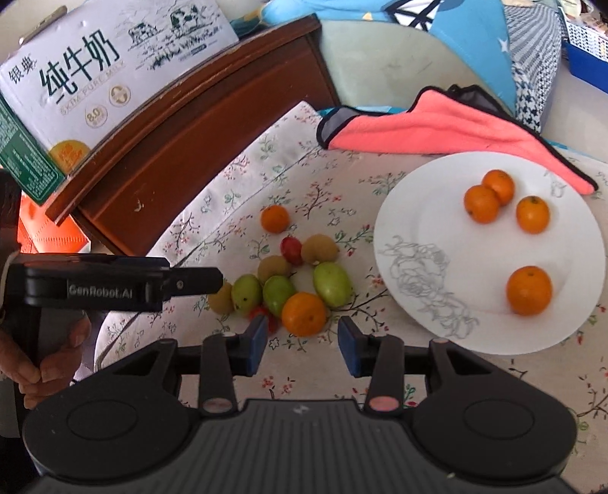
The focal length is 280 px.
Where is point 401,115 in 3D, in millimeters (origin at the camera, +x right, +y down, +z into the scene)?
(117, -160, 281)

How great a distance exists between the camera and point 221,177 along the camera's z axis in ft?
1.196

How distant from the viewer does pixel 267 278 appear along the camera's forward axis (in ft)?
0.778

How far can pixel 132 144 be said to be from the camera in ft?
0.907

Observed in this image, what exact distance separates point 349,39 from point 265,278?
386 mm

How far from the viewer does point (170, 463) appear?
0.120 ft

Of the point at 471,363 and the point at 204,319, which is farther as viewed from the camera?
the point at 204,319

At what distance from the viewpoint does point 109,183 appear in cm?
28.8

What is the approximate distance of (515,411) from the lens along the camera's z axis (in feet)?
0.143

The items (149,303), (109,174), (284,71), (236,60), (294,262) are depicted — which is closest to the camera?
(149,303)

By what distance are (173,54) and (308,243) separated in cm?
33.6

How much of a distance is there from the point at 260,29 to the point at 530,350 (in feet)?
2.092

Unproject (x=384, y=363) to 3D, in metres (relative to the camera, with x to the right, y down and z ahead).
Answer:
(0.025, 0.031, 0.075)

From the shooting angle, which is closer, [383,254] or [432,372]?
[432,372]

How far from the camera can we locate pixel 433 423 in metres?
0.047

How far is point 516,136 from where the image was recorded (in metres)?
0.211

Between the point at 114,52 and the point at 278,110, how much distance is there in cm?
26.7

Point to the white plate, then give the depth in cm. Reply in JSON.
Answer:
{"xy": [399, 212], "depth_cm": 23.2}
